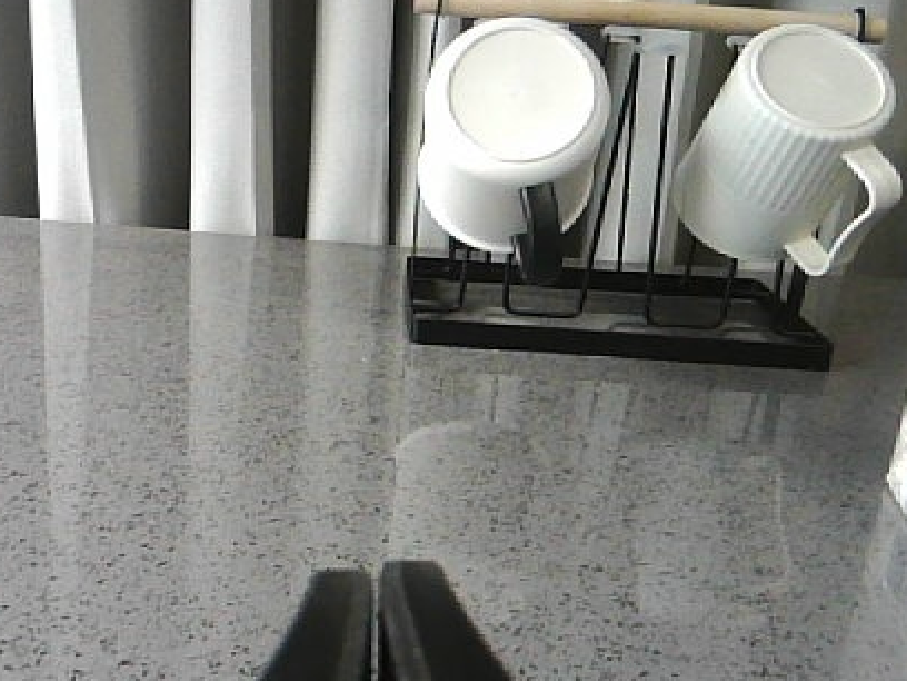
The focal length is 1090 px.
What would you say the width of the cup at (x=803, y=103) is? Use cm.
9.8
